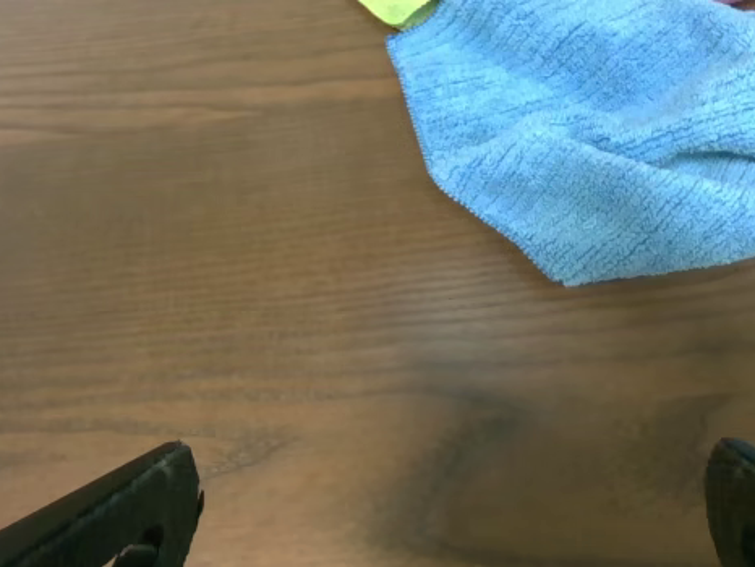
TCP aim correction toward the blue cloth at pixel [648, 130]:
right: 8.3 centimeters and up: 4.1 centimeters
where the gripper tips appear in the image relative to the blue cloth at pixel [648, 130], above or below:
below
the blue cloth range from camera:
21.6 centimeters
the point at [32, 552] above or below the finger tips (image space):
below
